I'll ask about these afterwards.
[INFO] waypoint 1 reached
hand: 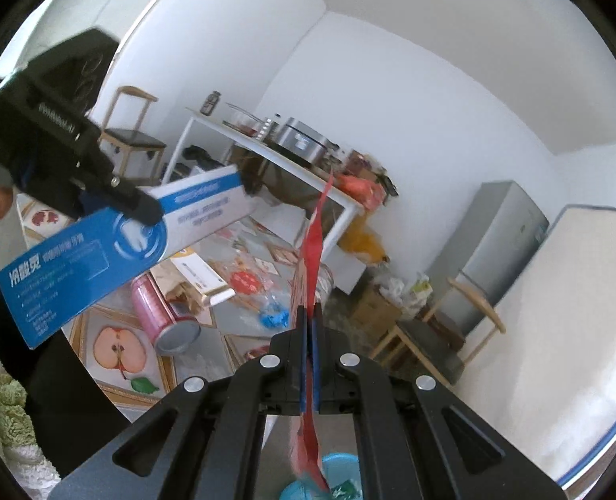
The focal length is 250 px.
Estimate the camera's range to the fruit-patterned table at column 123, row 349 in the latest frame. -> 206 millimetres
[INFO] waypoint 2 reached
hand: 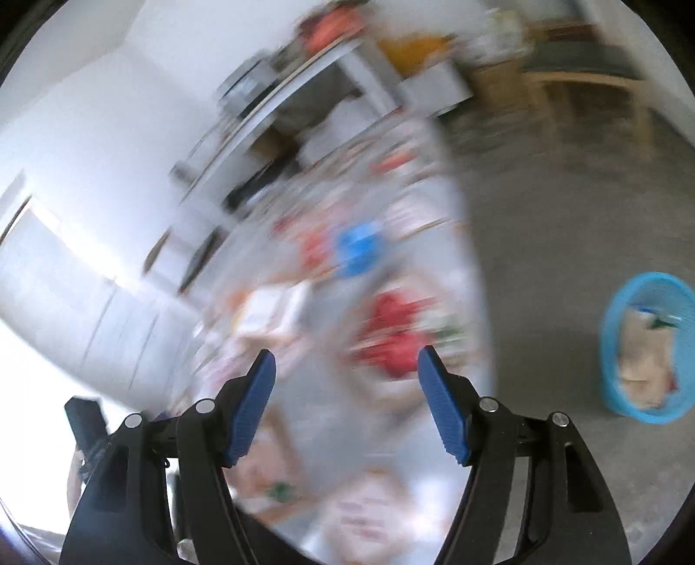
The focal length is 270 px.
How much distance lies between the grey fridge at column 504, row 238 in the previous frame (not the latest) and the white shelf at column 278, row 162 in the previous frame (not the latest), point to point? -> 1746 millimetres
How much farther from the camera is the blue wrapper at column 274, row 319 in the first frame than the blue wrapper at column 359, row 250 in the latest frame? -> 139 millimetres
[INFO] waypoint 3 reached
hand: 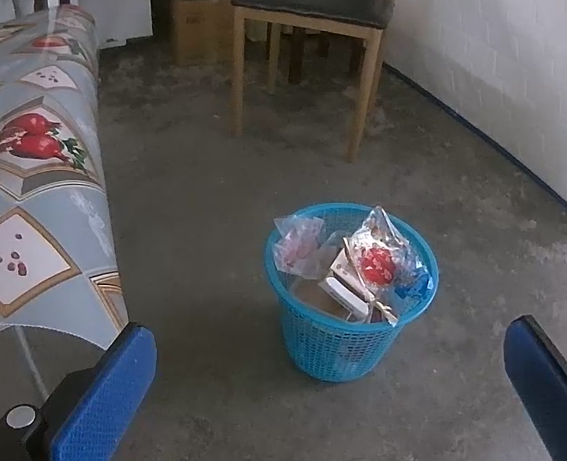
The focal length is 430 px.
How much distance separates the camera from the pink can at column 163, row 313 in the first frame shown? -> 217 millimetres
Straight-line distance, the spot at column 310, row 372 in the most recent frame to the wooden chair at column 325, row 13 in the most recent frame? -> 804 millimetres
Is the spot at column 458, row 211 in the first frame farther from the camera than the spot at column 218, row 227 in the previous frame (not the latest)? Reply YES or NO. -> YES
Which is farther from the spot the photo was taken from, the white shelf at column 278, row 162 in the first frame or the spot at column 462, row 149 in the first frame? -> the spot at column 462, row 149 in the first frame
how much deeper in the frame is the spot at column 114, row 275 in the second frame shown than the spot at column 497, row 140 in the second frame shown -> 486 millimetres
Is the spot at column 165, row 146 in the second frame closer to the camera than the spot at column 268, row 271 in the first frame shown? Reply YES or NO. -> NO
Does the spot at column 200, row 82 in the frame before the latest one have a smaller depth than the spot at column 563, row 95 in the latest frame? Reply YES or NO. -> NO
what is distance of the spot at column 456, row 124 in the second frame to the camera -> 1231 millimetres
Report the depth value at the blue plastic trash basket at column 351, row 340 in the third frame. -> 564 millimetres
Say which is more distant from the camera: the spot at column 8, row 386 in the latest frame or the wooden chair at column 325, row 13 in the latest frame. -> the wooden chair at column 325, row 13 in the latest frame
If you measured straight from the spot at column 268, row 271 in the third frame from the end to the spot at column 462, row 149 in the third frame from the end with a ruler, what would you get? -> 2360 millimetres
